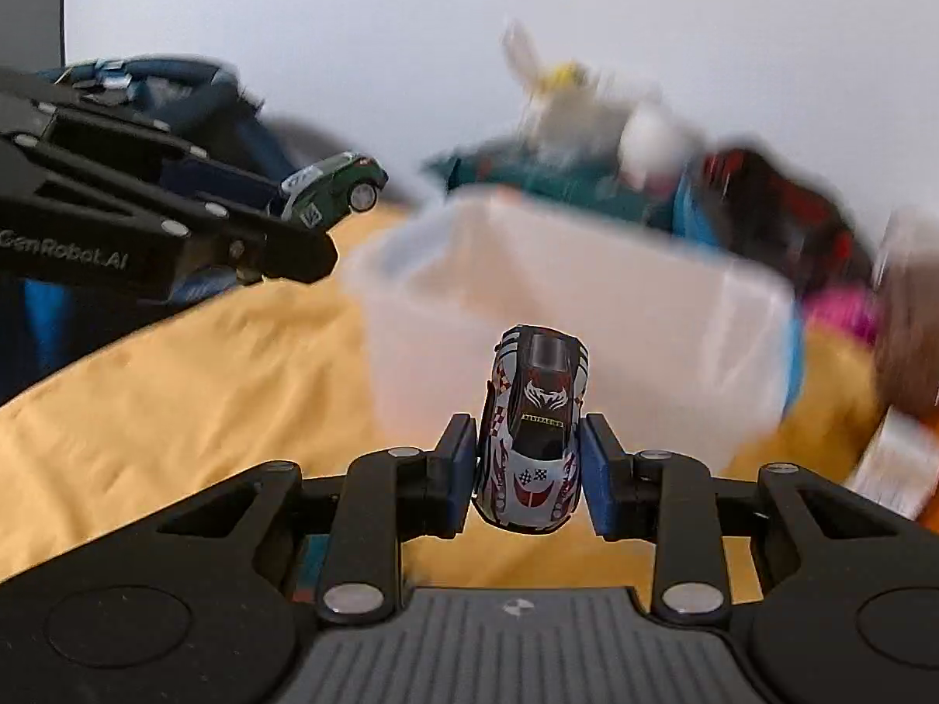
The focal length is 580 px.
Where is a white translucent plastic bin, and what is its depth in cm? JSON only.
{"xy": [580, 309], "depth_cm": 44.0}
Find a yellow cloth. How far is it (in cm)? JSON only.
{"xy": [147, 394], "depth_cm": 36.2}
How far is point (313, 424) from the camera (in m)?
0.380
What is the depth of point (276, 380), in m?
0.403
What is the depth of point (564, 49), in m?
0.679
